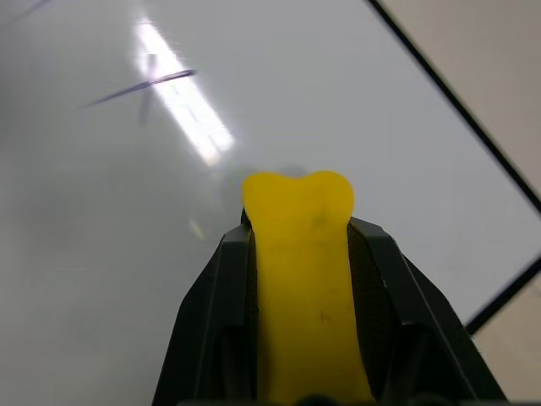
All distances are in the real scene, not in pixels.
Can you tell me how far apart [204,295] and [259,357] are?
23mm

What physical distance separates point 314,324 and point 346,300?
0.034ft

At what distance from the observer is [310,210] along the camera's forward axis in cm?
9.5

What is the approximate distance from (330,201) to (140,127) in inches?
3.23

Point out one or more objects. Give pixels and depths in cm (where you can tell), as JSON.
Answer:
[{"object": "whiteboard", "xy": [101, 254]}, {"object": "yellow eraser", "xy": [305, 280], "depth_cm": 8.6}, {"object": "drawings", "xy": [148, 84], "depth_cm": 13.5}]

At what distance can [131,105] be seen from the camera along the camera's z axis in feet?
0.435

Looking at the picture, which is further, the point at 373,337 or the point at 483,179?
the point at 483,179

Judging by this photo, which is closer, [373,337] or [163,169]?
[373,337]

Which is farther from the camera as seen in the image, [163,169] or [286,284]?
[163,169]

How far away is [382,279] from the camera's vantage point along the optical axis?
6.8 cm

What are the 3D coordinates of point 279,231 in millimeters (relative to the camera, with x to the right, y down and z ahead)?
(4, 8, 92)

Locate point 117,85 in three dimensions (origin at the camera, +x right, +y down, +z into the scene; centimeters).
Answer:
(-6.0, -4.7, 13.3)

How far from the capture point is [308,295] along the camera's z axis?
3.31 inches

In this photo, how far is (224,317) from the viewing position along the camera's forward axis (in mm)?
63

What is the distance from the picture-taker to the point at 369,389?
0.074 metres

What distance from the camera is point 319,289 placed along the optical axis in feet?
0.279

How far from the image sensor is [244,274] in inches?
2.74

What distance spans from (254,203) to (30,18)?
0.411 ft
